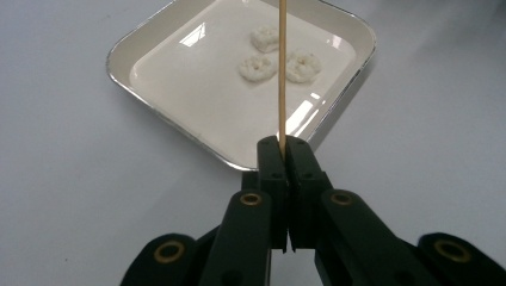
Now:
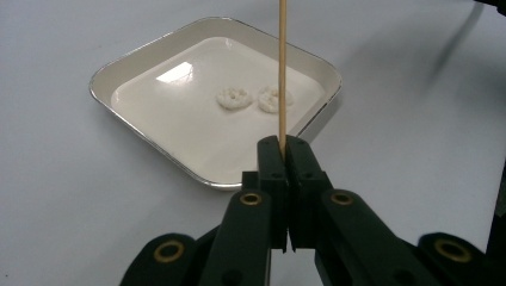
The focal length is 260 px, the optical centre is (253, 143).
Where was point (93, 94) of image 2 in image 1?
[111, 76]
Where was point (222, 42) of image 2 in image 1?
[238, 0]
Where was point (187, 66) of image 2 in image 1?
[204, 32]
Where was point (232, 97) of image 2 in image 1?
[255, 67]
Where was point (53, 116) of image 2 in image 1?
[75, 99]
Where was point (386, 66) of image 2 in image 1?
[428, 15]
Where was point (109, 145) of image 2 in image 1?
[134, 128]
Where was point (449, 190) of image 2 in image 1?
[495, 162]
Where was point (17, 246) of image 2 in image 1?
[67, 231]
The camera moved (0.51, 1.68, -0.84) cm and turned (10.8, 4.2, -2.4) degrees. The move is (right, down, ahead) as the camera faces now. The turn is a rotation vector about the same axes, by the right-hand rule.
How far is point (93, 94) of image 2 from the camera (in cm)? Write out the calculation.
Same point in image 1: (111, 76)
Lens distortion: small
With the camera's turn undone = (111, 76) rotated by (-10.8, -4.2, 2.4) degrees = (92, 118)
Parallax in y = 118 − 94 = 24 px
Pixels from centre = 118 − 143 = -25 px
Depth = (focal length × move down − pixels from centre × move ahead) ÷ parallax = (260 × 1.68 − (-25) × (-0.84)) ÷ 24 = (436.8 − 21) ÷ 24 = 415.8 ÷ 24 = 17.3 cm
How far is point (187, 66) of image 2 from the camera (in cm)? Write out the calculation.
Same point in image 1: (204, 32)
Lens distortion: small
With the camera's turn undone = (204, 32) rotated by (-10.8, -4.2, 2.4) degrees = (191, 83)
Parallax in y = 83 − 66 = 17 px
Pixels from centre = 83 − 143 = -60 px
Depth = (focal length × move down − pixels from centre × move ahead) ÷ parallax = (260 × 1.68 − (-60) × (-0.84)) ÷ 17 = (436.8 − 50.4) ÷ 17 = 386.4 ÷ 17 = 22.7 cm
